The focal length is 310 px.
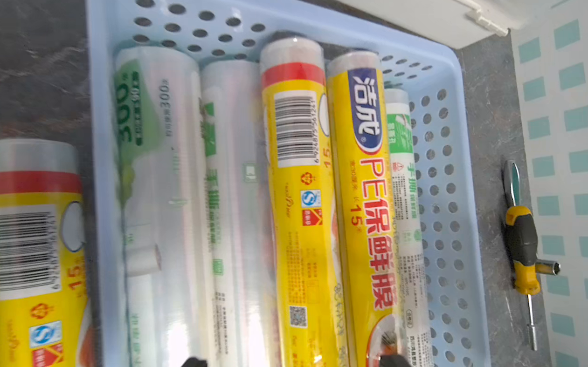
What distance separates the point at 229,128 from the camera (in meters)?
0.20

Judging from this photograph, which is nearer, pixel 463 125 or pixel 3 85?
pixel 3 85

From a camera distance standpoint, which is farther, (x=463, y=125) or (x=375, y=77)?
(x=463, y=125)

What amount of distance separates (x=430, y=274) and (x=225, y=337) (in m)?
0.19

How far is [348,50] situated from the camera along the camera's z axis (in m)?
0.22

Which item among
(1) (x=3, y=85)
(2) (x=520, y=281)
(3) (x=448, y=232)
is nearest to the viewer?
(1) (x=3, y=85)

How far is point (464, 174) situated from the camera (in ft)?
0.83

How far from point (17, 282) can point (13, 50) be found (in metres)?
0.13

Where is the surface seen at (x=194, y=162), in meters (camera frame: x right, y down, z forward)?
(-0.057, -0.011, 0.179)

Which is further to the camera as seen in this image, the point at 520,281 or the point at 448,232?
the point at 520,281

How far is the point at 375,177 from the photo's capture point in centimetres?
21.0

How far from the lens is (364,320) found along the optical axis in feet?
0.67

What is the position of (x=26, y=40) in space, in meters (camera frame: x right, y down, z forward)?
(-0.158, -0.079, 0.186)

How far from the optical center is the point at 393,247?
21.0 cm

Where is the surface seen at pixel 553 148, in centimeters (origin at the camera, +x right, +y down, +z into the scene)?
(41.2, -5.1, 50.7)

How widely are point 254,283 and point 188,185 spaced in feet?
0.23

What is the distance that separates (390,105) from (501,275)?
0.29 metres

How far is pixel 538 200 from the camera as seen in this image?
525mm

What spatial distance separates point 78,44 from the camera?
0.20 meters

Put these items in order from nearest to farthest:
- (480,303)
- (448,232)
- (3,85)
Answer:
(3,85) < (480,303) < (448,232)

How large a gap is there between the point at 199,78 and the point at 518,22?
33.1 centimetres

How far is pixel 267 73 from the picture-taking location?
191 mm

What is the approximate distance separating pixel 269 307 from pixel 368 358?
73 mm
